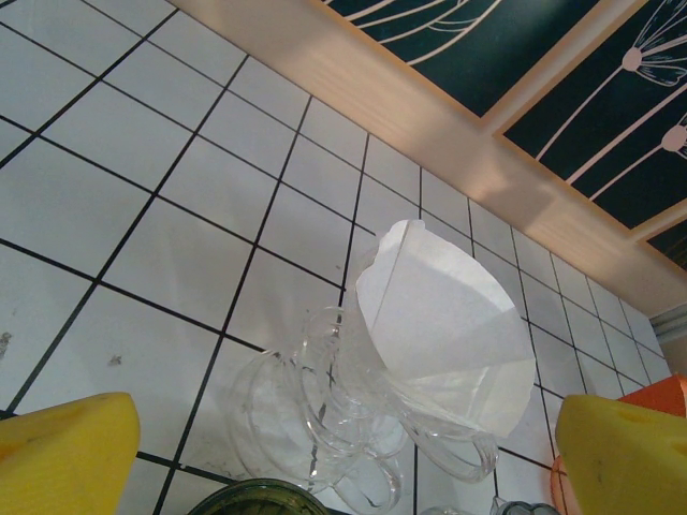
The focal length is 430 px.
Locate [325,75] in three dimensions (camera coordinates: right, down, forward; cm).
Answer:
(-2.2, -25.4, 58.3)

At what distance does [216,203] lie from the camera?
0.406 metres

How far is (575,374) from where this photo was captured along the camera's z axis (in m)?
0.593

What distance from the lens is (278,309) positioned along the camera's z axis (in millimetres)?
381

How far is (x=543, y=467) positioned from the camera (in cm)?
45.9

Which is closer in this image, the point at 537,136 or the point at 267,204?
the point at 267,204

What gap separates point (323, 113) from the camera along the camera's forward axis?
59.5cm

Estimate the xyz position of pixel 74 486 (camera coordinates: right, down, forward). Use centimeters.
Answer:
(-4.7, 4.0, 7.4)

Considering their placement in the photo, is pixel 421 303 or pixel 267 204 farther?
pixel 267 204

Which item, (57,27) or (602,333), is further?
(602,333)

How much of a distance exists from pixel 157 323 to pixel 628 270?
0.820 metres

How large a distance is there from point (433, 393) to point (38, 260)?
0.912ft

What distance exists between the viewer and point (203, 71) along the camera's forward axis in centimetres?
50.0

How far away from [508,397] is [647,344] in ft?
2.508

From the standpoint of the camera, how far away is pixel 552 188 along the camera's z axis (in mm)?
674

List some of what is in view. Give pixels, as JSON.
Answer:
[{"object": "clear dripper", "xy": [376, 366]}]

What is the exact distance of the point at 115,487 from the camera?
0.087m

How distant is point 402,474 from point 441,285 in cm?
21.2
